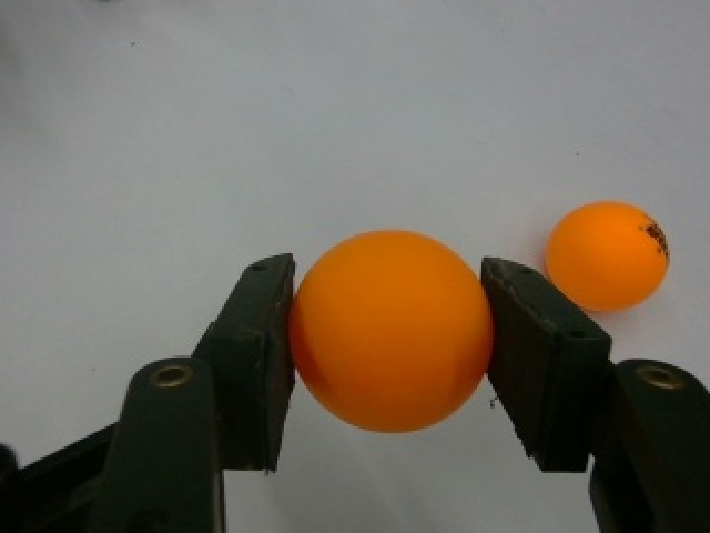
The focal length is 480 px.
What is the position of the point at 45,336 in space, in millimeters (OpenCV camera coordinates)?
(-104, 23, 159)

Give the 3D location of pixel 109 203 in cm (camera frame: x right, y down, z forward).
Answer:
(-9.5, -2.5, 18.6)

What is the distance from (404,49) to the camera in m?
0.245

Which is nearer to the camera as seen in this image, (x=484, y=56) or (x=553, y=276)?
(x=553, y=276)

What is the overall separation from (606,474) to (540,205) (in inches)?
6.10

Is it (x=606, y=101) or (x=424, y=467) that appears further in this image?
(x=606, y=101)

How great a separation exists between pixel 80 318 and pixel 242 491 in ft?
0.264

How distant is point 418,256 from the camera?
0.085 meters

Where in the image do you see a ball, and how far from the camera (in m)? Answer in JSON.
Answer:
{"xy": [389, 329], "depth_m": 0.077}

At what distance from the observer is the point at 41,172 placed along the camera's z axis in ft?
0.619

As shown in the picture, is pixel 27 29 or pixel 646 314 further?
pixel 27 29

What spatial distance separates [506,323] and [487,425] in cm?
9.0

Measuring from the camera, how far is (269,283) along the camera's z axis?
0.287 feet

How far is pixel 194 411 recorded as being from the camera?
61mm

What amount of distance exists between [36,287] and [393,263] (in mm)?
145

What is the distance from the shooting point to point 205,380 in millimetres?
67

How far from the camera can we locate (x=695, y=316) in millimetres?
189

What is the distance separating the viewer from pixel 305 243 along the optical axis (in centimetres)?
18.6
